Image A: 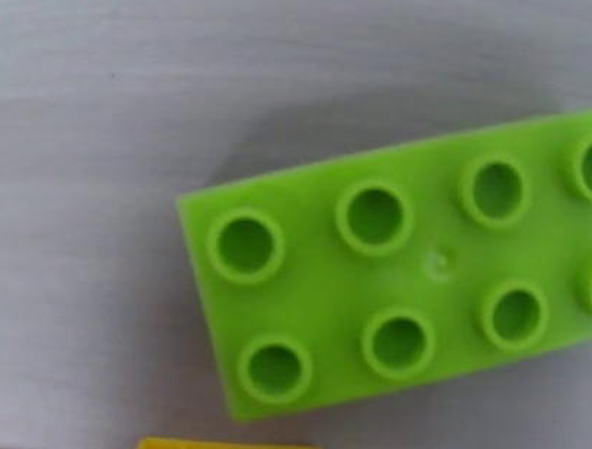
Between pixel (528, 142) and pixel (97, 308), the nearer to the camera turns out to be pixel (528, 142).
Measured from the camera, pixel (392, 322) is 7.5 centimeters away.
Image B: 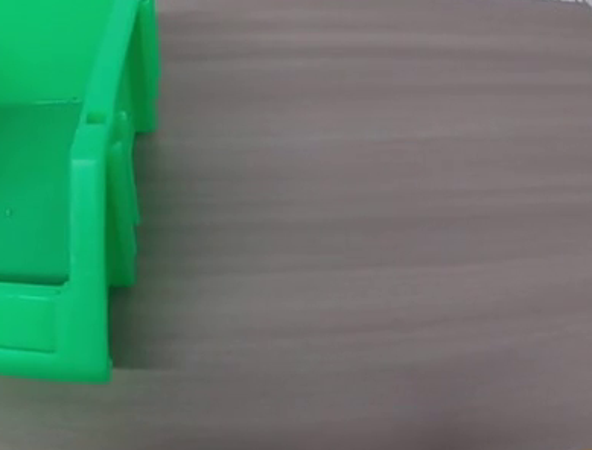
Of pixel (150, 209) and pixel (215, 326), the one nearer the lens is pixel (215, 326).
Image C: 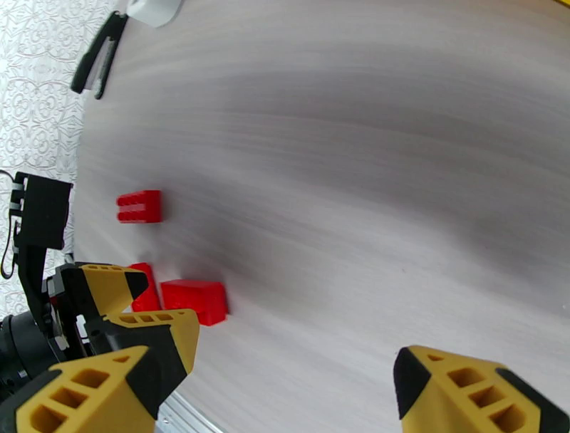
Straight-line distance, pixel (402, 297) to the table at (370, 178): 6.9 centimeters.
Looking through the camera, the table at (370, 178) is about 16.2 centimeters away.
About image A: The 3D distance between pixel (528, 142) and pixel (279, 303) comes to 3.8 centimeters.
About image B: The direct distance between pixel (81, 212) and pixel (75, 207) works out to 0.2 centimeters.
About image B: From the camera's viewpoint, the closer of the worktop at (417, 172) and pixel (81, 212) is pixel (81, 212).
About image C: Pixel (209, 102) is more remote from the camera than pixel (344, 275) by 5.7 centimeters.
